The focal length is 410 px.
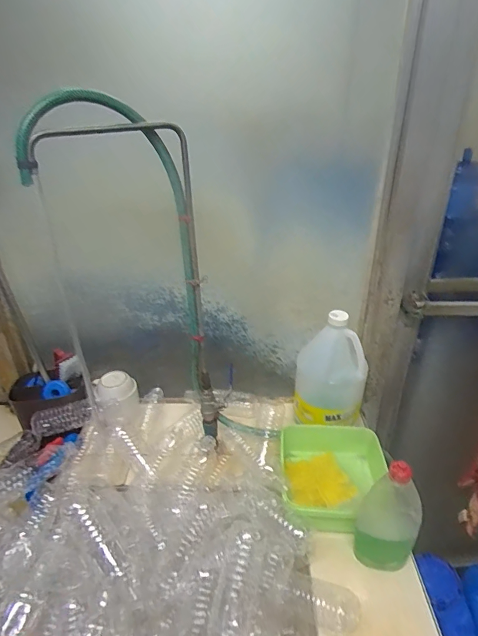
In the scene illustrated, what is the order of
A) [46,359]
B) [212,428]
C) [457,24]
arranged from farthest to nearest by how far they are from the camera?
[46,359], [212,428], [457,24]

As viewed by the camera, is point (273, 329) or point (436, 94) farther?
point (273, 329)

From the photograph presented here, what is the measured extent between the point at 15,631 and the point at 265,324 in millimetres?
674

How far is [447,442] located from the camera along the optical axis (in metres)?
1.14

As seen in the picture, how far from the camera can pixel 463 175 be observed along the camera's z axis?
96.73 inches

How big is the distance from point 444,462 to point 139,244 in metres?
1.02

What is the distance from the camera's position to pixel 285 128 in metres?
1.11

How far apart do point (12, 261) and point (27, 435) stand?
0.38 m

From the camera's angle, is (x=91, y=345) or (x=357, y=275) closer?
(x=357, y=275)

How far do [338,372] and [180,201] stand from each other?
17.93 inches

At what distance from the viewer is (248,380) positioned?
1.01 m

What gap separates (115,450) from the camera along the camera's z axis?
0.86 meters

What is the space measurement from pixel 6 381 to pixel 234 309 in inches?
24.02

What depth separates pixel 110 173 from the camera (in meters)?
0.67

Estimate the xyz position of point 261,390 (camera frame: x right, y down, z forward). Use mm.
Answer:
(56, 184, 1036)

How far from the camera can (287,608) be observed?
60.7 centimetres

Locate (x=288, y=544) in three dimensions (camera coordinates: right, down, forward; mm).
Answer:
(75, 344, 621)

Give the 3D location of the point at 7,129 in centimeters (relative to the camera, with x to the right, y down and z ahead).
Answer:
(-40.9, -33.4, 72.7)

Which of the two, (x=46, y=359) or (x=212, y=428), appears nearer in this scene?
(x=212, y=428)

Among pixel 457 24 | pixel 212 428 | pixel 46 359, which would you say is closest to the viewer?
pixel 457 24

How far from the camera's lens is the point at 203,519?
681mm

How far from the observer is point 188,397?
3.375 ft

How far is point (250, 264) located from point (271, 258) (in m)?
0.05
